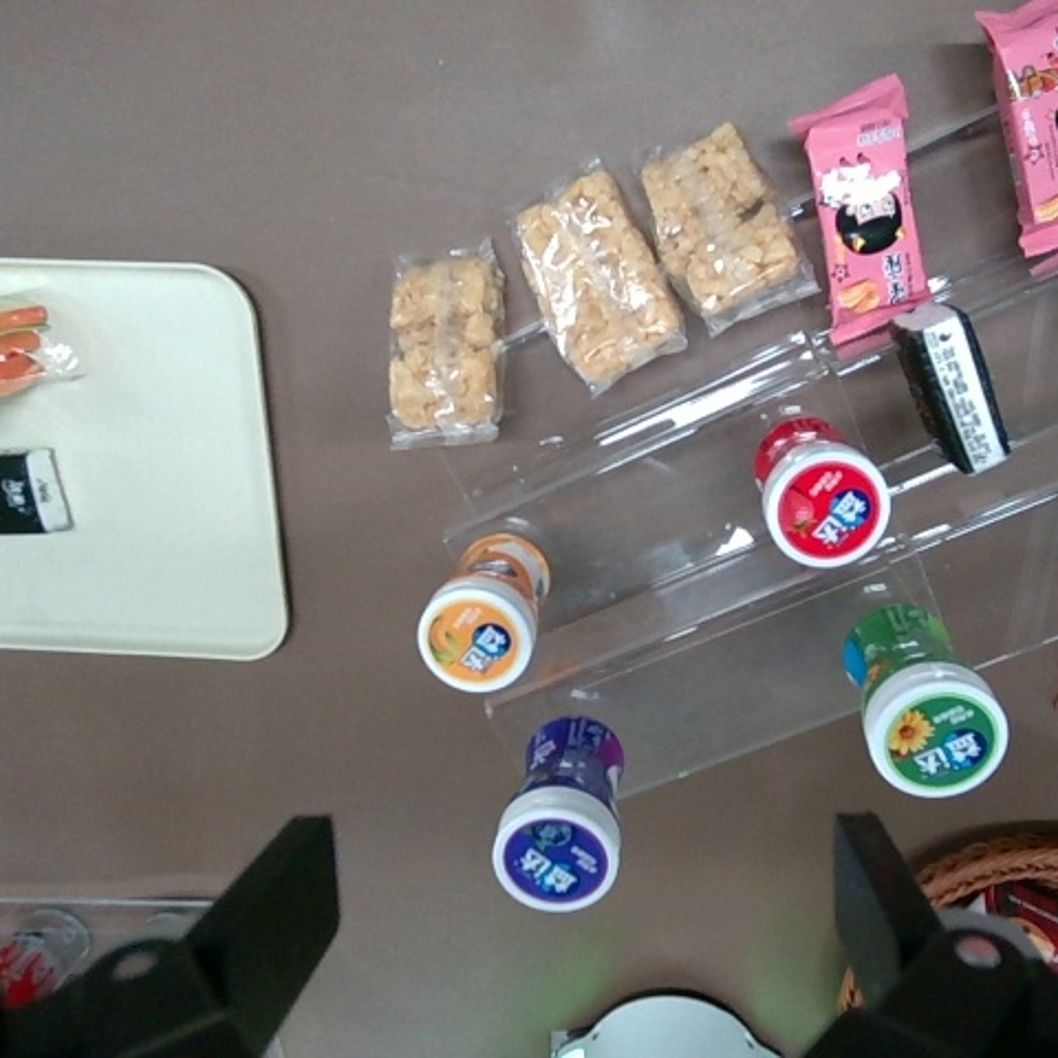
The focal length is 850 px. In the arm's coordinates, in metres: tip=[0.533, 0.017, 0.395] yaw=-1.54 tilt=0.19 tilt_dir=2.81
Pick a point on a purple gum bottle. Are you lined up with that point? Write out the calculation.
Purple gum bottle: pixel (560, 821)
Spot straight below the gripper: (674, 426)
Gap right in the image ≈ -0.041 m
Gap up in the image ≈ -0.126 m
Image right, in the arm's axes = (cos(yaw), sin(yaw)) = (cos(-1.54), sin(-1.54)) = (0.031, -1.000)
Image up, in the arm's axes = (-sin(yaw), cos(yaw)) = (1.000, 0.031)
Move = gap right × image right + gap up × image up = -0.041 × (0.031, -1.000) + (-0.126) × (1.000, 0.031) = (-0.127, 0.037) m
Target = tip + move = (0.533, 0.017) + (-0.127, 0.037) = (0.406, 0.054) m
Distance to move = √((-0.127)² + 0.037²) = 0.132 m
Lined up (within 0.02 m)? 0.132 ≥ 0.02, so no
